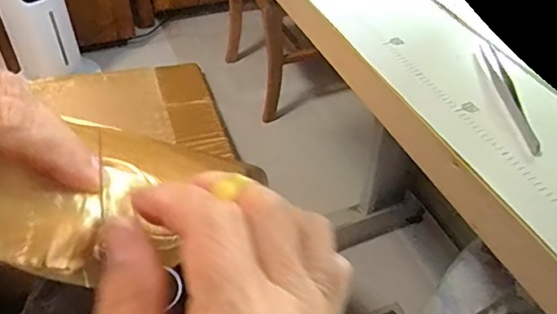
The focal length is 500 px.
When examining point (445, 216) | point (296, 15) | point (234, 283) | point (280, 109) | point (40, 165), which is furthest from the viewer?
point (280, 109)

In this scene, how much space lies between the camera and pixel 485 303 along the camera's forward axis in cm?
47.0

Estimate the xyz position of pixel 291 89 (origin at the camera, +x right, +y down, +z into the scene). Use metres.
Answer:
(0.040, -0.212, 1.571)

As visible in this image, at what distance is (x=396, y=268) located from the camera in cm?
116.2

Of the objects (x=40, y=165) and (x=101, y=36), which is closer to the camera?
(x=40, y=165)

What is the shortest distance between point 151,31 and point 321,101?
0.73m

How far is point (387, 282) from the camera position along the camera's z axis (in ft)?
3.79

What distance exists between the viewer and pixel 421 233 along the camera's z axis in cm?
116.6

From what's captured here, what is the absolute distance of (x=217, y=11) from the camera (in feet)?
6.03

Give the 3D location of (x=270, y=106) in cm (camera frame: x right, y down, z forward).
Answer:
(-2.3, -14.9, 148.2)

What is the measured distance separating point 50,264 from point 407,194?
1.01 metres

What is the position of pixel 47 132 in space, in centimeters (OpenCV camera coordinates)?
(-7.7, -0.8, 16.7)

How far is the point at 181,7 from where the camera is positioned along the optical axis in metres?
1.84

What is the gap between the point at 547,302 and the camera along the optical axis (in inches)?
11.11

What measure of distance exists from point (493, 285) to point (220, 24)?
1.51 metres

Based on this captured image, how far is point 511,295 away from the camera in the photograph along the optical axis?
46.1 cm

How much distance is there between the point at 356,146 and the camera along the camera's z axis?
1485 mm

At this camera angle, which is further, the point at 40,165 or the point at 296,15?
the point at 296,15

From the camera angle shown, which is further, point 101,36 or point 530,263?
point 101,36

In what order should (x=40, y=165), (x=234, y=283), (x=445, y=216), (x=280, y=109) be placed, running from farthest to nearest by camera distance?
(x=280, y=109), (x=445, y=216), (x=40, y=165), (x=234, y=283)

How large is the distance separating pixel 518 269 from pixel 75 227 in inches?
9.92

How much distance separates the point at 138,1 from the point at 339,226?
3.904ft

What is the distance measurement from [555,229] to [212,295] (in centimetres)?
23.7
